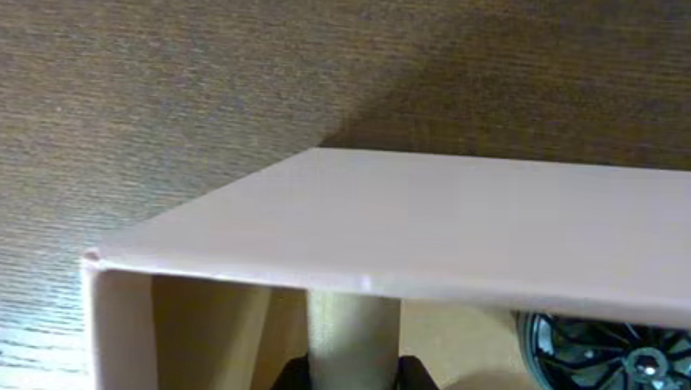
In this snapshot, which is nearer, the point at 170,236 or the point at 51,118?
the point at 170,236

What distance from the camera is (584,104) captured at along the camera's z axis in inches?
5.54

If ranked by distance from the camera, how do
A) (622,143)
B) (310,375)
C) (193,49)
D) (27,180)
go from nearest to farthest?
1. (310,375)
2. (622,143)
3. (193,49)
4. (27,180)

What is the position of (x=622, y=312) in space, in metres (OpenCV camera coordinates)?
(0.029, 0.012, 0.052)

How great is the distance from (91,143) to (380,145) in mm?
101

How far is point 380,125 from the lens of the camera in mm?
155

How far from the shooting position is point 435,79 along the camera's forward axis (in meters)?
0.15

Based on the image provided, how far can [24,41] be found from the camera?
0.18 metres

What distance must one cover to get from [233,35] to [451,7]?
67mm

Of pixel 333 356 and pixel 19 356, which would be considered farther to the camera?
pixel 19 356

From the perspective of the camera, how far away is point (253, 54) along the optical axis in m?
0.16

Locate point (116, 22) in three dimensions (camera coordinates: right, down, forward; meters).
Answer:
(-0.074, -0.056, 0.167)

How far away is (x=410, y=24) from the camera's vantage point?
0.15 metres

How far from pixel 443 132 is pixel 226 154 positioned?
70mm

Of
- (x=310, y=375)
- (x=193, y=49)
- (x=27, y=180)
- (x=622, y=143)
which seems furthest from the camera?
(x=27, y=180)

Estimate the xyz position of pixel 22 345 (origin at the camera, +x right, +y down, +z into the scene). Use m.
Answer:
(-0.128, 0.059, 0.203)

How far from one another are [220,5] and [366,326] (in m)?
0.12

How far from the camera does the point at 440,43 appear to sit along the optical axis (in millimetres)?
146

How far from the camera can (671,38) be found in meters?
0.13

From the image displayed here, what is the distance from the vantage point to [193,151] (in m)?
0.17

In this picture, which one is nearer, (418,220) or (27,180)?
(418,220)

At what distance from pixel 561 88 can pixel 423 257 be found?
0.333 ft

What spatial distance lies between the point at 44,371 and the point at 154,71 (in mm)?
129
